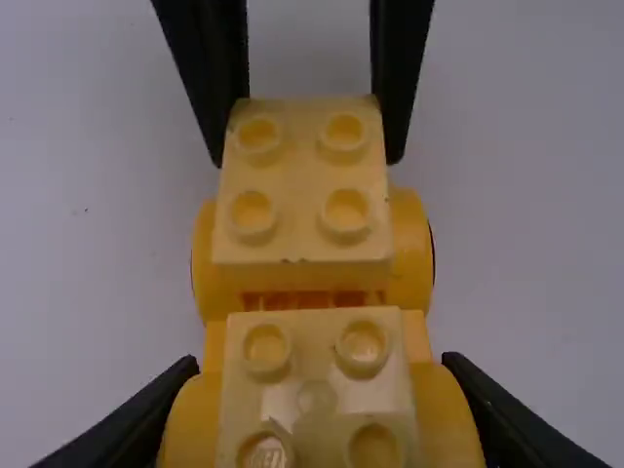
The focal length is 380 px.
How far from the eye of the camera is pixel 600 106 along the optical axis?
15.5cm

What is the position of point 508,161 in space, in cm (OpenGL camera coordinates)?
(7.0, 2.8, -14.0)

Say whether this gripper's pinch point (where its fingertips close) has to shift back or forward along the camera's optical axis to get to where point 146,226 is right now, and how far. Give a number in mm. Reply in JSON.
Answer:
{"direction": "forward", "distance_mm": 32}

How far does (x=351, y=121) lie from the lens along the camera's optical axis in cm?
7.5

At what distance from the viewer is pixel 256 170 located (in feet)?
0.241

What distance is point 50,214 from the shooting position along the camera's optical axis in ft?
0.424

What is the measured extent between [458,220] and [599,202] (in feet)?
0.166

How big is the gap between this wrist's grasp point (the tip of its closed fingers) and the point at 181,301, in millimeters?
48

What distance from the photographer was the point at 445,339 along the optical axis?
0.348 feet

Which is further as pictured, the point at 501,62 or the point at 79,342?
the point at 501,62

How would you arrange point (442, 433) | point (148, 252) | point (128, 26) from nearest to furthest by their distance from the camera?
point (442, 433) < point (148, 252) < point (128, 26)

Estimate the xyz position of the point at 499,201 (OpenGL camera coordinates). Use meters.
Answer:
(0.062, 0.013, -0.131)

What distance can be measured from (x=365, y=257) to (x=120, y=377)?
0.079m

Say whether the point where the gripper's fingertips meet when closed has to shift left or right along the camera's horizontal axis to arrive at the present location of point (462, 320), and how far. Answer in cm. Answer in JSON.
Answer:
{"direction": "right", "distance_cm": 4.0}

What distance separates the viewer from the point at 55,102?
0.521ft

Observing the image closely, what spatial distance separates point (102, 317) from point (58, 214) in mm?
45

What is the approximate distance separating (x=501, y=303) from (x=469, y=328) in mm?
13

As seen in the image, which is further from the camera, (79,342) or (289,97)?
(289,97)

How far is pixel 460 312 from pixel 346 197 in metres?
0.062

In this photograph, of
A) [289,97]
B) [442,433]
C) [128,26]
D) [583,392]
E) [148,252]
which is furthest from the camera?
[128,26]

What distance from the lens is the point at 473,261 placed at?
0.390 feet

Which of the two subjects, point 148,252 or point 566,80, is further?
point 566,80

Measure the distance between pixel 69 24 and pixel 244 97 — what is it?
0.530 feet

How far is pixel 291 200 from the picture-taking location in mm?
70

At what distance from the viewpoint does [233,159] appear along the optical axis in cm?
7.5

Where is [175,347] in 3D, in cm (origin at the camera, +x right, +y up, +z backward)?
(-4.1, -3.1, -10.6)

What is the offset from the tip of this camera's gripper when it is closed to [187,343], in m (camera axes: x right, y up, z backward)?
(-0.038, 0.005, -0.011)
